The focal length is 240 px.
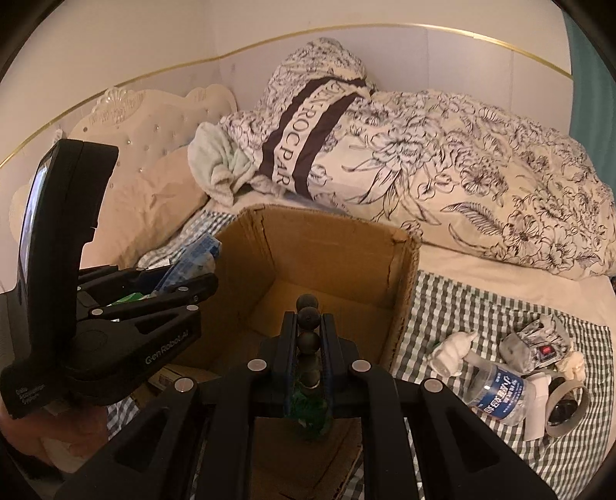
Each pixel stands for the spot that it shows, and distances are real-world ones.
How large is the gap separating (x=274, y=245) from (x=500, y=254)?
16.46 inches

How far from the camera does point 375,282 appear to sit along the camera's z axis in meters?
0.30

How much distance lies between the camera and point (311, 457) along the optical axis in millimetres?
198

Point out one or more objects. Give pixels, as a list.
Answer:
- bead string (308, 327)

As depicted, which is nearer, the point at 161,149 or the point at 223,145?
the point at 223,145

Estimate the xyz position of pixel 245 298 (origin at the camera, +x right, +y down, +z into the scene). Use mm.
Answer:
(-94, 60, 348)

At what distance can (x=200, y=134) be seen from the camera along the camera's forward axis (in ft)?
2.08

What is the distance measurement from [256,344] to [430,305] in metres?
0.27

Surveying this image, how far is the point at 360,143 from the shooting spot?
0.41 metres

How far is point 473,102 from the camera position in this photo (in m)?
0.43

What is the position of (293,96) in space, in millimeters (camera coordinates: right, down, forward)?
(-35, -389, 475)

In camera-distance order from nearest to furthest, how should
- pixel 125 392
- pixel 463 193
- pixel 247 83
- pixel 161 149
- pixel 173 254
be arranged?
pixel 125 392 → pixel 463 193 → pixel 173 254 → pixel 161 149 → pixel 247 83

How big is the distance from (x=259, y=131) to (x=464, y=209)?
48.0cm

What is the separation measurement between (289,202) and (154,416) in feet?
1.97

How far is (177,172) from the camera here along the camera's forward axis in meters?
0.60

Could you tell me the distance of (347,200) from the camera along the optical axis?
0.45 m

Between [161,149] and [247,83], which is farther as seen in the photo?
[247,83]

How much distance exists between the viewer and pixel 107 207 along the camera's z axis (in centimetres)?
48.7
